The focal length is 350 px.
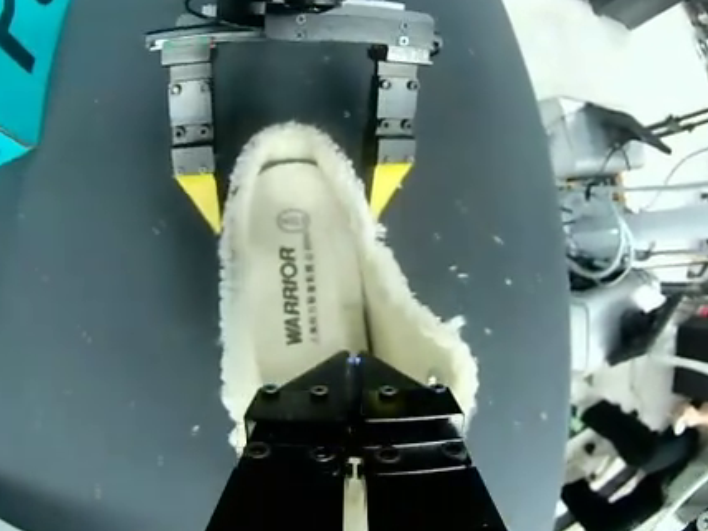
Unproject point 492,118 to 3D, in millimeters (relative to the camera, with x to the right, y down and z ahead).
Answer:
(106, -110, 235)

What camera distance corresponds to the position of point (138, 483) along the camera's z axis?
0.584 feet

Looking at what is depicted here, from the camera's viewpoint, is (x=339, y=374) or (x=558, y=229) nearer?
(x=339, y=374)

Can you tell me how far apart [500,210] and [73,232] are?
0.958ft

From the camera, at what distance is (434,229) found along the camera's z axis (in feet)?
0.731

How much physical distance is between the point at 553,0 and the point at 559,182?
1.262 meters

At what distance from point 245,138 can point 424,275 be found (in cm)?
14.1

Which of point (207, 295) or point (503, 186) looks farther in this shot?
point (503, 186)

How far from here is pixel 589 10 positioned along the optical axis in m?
1.277

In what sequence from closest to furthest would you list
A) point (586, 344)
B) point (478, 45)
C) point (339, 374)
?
point (339, 374)
point (478, 45)
point (586, 344)

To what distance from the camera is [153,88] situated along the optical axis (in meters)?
0.178

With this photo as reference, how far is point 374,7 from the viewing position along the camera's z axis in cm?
12.0

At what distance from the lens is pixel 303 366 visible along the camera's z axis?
18.1cm

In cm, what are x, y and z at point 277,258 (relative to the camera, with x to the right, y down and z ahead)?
(-4.0, -0.3, 17.9)

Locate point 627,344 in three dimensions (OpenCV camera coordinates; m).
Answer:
(0.835, 0.268, 0.814)

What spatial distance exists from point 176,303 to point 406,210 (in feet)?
0.500

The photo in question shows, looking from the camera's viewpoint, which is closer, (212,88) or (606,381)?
(212,88)

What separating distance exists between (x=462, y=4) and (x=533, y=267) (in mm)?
233

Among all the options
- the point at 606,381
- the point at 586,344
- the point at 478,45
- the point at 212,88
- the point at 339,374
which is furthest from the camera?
the point at 606,381

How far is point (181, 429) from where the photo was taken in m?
0.187

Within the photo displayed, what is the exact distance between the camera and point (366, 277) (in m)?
0.159

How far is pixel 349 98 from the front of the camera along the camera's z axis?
0.208 meters

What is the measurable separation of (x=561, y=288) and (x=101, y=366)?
0.343 meters
